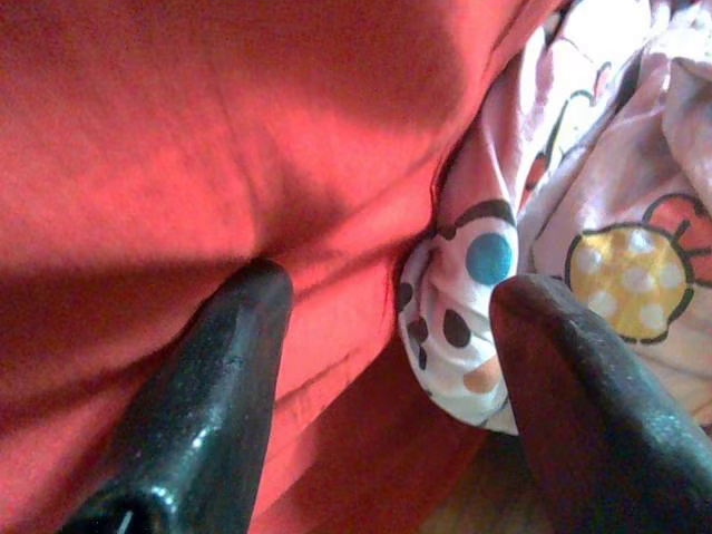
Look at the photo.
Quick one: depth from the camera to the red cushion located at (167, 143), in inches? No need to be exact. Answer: Maybe 3 in.
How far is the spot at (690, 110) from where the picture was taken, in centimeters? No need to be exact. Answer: Approximately 25 cm.
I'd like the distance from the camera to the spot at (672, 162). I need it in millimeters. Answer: Its depth is about 250 mm.
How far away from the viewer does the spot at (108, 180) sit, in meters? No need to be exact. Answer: Roughly 0.06 m from the viewpoint.
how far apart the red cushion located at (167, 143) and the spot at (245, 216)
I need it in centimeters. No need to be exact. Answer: I'd say 2 cm.
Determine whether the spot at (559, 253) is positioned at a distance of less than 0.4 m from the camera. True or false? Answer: true
